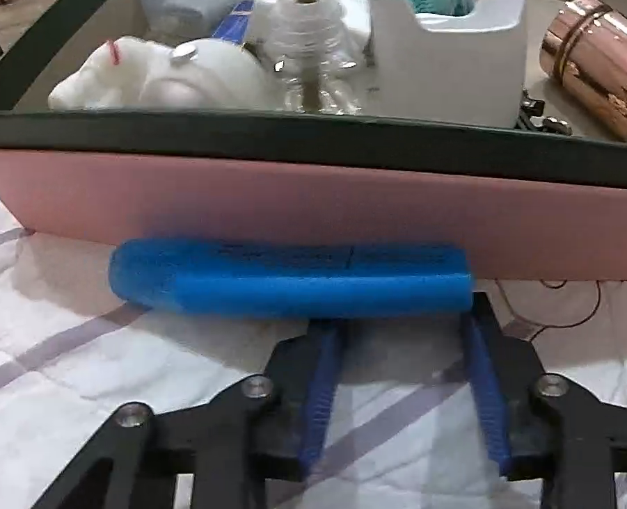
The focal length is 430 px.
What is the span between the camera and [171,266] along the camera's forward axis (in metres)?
0.11

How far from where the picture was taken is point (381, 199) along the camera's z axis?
9.7 cm

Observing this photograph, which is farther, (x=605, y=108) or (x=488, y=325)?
(x=605, y=108)

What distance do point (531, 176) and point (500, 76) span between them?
0.05 m

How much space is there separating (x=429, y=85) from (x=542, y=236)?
0.06 metres

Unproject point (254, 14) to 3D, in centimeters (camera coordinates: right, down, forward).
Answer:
(-2.7, -9.3, 15.1)

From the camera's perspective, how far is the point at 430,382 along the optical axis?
0.364 ft

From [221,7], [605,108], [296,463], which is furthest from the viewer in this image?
[221,7]

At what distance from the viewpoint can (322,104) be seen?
0.427 ft

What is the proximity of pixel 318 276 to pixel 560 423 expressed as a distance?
0.212 ft

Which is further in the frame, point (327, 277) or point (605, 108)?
point (605, 108)

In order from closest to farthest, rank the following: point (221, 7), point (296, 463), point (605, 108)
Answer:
point (296, 463) → point (605, 108) → point (221, 7)

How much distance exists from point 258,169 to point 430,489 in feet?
0.29

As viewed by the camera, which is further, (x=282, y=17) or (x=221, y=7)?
(x=221, y=7)

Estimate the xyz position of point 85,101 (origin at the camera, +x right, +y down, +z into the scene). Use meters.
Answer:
(-0.069, -0.041, 0.107)

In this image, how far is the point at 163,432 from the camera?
78 mm

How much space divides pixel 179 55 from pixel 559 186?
0.10 metres

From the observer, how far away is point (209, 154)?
9.5 centimetres

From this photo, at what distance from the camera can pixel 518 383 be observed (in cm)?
8.1

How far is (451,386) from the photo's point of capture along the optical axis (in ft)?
0.36

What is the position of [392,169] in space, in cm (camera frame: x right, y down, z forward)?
(1.7, -1.8, 8.9)

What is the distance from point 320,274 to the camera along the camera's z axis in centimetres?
10.6
